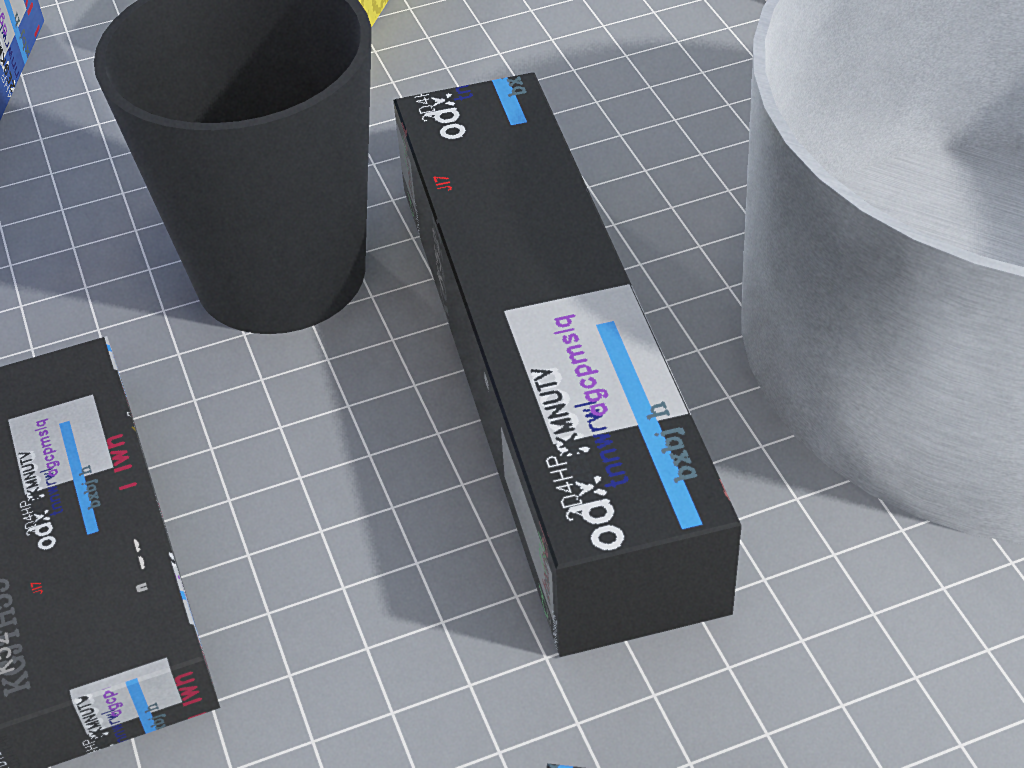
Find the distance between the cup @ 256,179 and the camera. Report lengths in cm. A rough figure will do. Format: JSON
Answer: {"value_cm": 43}
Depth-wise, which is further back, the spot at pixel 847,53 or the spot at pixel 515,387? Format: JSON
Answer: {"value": "spot at pixel 847,53"}
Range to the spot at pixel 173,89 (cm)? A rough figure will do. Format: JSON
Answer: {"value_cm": 48}
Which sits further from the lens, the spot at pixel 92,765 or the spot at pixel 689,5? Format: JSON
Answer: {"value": "spot at pixel 689,5"}
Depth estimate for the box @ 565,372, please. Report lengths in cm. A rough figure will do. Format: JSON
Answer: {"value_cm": 42}
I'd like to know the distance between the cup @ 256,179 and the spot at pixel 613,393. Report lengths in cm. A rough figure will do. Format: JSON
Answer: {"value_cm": 11}
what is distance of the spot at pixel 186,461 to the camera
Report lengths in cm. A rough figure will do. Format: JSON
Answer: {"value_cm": 45}
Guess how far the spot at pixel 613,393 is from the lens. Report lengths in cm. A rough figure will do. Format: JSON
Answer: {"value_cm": 41}
